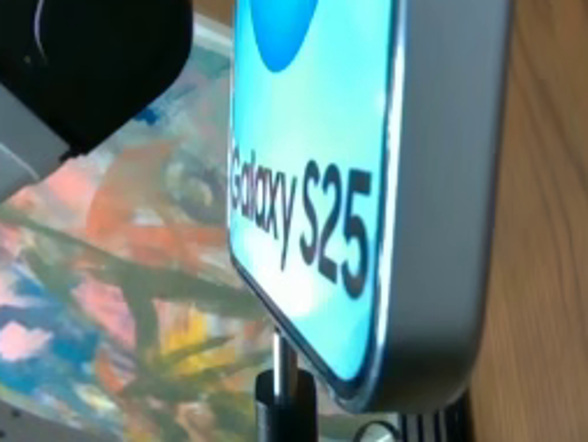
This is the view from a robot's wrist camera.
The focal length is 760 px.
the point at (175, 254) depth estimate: 1.146m
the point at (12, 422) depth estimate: 0.380m
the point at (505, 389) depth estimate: 0.538m
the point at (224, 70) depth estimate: 0.905m
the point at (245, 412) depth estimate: 1.456m
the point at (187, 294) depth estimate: 1.212m
